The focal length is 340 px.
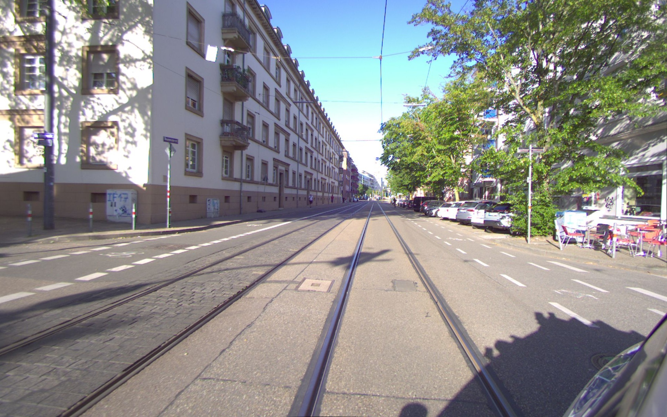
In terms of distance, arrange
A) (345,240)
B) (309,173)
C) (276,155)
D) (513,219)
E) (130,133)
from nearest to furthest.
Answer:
1. (345,240)
2. (513,219)
3. (130,133)
4. (276,155)
5. (309,173)

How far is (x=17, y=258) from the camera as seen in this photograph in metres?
7.37

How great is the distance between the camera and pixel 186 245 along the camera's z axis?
9.70m

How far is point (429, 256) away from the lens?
886 centimetres

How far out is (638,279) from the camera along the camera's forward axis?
6.88m

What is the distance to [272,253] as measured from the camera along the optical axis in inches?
347

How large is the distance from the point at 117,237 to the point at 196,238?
2645 millimetres

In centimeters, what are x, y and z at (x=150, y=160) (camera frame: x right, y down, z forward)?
(-768, -183, 1483)

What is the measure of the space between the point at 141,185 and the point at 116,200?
115cm

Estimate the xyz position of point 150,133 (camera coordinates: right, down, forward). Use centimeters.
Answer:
(-766, -294, 1480)

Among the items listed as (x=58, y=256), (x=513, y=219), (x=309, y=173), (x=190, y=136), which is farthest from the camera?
(x=309, y=173)

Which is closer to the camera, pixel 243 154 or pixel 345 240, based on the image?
pixel 345 240

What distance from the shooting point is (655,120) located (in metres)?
14.4

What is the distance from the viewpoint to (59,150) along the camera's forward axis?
15.4 meters

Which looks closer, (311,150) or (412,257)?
(412,257)

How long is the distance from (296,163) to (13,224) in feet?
99.8

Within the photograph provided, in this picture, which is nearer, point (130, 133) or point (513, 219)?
point (513, 219)

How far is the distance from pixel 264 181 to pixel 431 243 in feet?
66.2

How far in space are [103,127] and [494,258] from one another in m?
16.3

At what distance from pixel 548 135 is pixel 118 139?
1715cm

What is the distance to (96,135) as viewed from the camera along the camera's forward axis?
15360 millimetres

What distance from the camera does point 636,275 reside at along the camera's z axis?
746cm

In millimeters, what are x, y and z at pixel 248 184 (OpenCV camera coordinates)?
(-6096, -1457, 26143)
